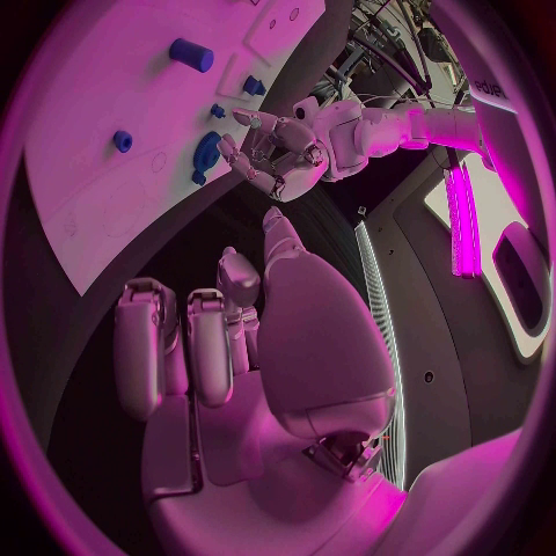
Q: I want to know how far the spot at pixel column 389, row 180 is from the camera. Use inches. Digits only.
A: 79.1
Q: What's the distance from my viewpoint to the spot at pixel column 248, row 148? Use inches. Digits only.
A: 15.2
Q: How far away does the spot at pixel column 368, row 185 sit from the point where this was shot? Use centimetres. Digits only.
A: 212.3
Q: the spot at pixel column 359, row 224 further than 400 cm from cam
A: no
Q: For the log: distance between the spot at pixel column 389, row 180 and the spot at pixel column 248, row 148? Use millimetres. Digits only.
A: 2785
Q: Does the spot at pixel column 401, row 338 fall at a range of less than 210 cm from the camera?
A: yes
